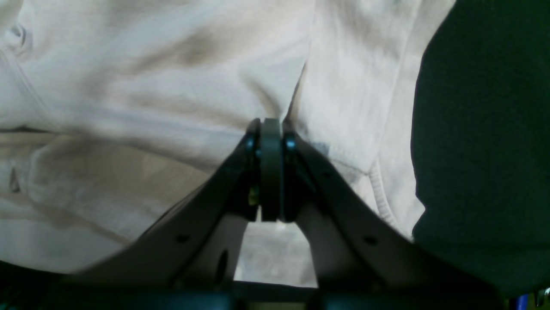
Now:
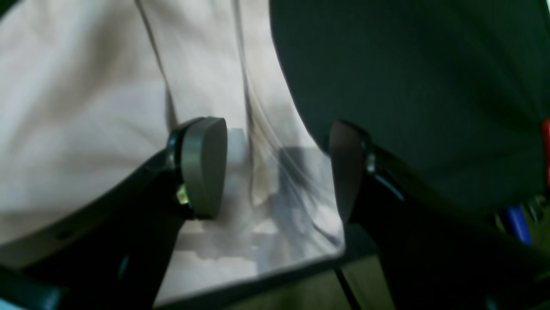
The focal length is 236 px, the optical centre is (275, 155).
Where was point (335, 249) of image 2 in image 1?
hidden
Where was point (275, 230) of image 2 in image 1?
hidden
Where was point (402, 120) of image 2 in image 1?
[486, 183]
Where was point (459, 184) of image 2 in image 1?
[509, 261]
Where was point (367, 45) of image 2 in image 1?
[485, 101]
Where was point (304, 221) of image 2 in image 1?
hidden
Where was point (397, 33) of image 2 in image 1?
[517, 100]
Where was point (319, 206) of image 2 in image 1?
hidden
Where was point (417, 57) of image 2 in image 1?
[525, 129]
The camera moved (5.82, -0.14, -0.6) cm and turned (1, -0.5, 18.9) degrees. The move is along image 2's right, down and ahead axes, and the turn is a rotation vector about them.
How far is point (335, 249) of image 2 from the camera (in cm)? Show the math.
In image 1: hidden, so can't triangulate
Depth ≈ 19.0 cm
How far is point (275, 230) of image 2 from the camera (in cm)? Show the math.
In image 1: hidden, so can't triangulate
Depth ≈ 18.3 cm
